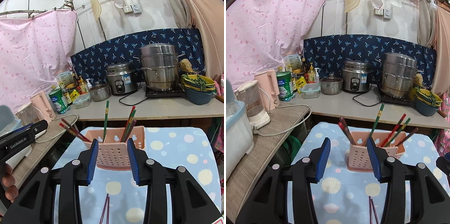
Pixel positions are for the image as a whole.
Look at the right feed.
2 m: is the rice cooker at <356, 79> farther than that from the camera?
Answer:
no
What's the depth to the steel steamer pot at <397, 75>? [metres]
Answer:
0.591
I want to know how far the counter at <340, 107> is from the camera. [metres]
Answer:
0.676
